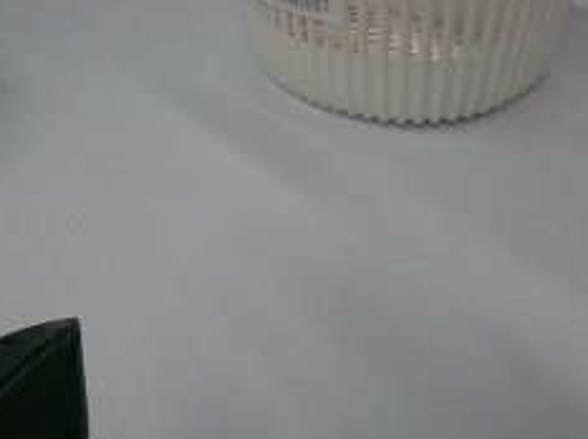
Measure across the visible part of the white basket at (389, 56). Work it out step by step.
Physical span ≈ 12.8 cm
Opposite edges: (261, 58), (548, 58)
Span in pixels = 548 - 261 = 287 px
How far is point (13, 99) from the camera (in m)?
0.290
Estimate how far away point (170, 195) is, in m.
0.225
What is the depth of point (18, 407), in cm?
7.1
